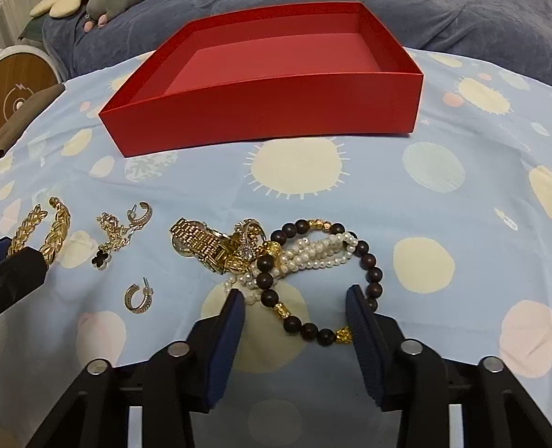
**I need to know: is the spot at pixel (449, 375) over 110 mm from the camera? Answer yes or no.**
No

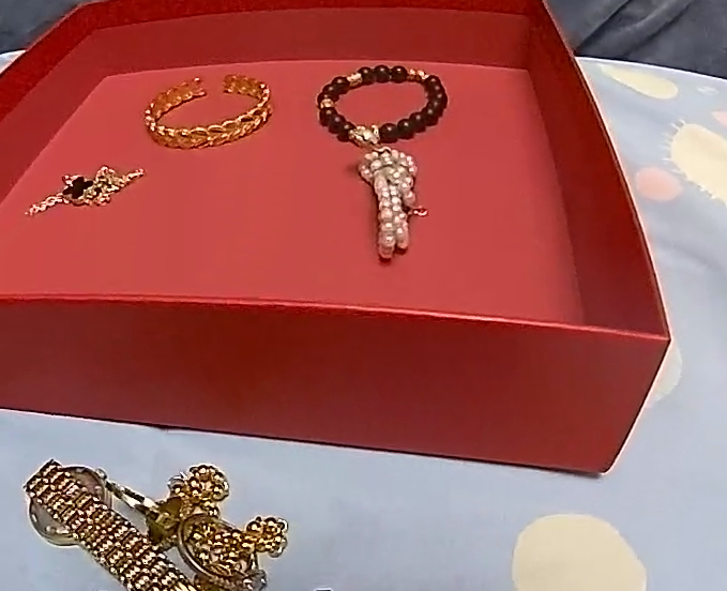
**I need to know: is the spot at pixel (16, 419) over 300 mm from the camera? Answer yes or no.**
No

